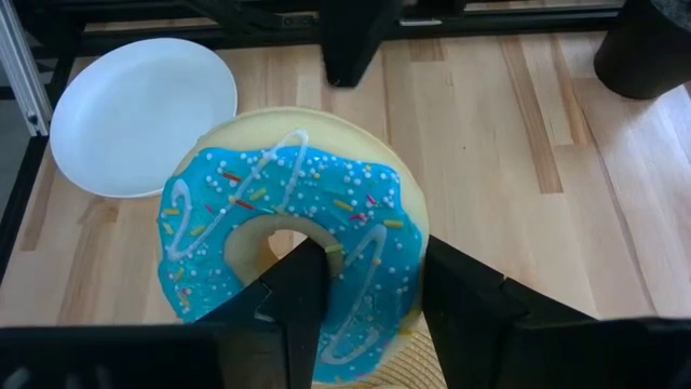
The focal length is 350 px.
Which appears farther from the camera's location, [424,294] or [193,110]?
[193,110]

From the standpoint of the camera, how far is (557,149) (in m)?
0.36

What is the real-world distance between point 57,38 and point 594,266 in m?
0.61

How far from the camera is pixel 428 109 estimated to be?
1.244ft

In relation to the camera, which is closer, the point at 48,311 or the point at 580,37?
the point at 48,311

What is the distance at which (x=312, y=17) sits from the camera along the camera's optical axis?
0.41 metres

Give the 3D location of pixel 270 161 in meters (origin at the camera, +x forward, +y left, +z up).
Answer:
(0.084, 0.017, 0.007)

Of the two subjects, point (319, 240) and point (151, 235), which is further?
point (151, 235)

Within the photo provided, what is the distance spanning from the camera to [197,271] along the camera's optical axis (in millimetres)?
96

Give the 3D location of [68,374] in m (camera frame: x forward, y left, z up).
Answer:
(0.036, 0.029, -0.019)

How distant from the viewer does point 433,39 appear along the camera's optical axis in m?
0.41

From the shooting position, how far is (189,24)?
428mm

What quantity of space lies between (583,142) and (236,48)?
398mm

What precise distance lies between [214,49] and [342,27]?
0.33 metres

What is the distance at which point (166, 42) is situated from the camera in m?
0.40

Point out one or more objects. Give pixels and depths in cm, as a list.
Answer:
- blue-iced donut (373, 259): 8.8 cm

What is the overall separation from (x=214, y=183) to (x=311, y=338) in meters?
0.04

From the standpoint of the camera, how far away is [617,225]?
325 mm
